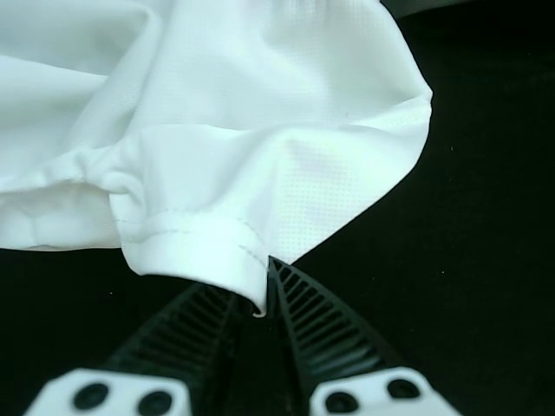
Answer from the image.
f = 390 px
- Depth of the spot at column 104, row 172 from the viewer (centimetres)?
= 14.9
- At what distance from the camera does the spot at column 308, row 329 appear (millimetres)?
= 97
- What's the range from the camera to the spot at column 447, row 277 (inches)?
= 8.0
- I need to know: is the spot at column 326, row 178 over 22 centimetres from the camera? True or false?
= false
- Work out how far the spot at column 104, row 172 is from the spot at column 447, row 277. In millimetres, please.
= 170
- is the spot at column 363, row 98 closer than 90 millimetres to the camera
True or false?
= false
